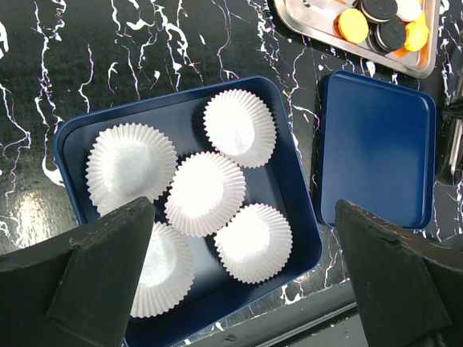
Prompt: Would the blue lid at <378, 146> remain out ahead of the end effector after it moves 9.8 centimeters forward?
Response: Yes.

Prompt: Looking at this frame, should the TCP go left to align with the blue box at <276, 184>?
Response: No.

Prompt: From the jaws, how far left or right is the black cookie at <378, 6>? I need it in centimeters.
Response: About 16 centimeters right, I think.

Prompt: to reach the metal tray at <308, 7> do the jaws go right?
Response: Yes.

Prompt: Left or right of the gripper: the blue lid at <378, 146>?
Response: Going by the photo, right.

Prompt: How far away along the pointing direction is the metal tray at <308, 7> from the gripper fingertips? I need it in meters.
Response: 0.29 meters along the approach axis.

